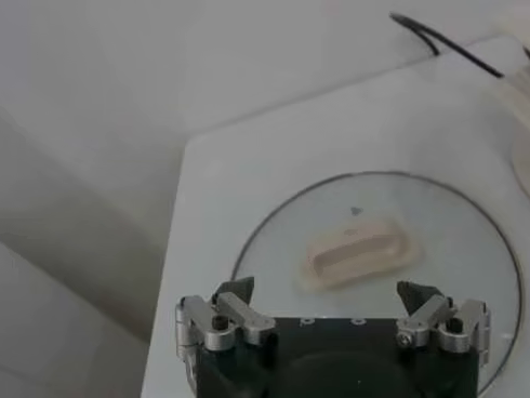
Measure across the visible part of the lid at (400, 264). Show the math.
True span ≈ 26.9 cm
Edge pixels: (267, 217), (520, 308)
Span in the image = √((520 − 267)² + (308 − 217)²) = 269 px
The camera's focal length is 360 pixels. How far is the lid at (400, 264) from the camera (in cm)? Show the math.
Depth = focal length × true span / span in the image = 360 × 26.9 / 269 = 36.0 cm
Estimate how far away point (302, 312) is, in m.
0.337
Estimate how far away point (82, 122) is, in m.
0.546
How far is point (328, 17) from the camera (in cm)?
50.9
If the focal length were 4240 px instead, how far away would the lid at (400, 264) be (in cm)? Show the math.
Depth = focal length × true span / span in the image = 4240 × 26.9 / 269 = 424.0 cm
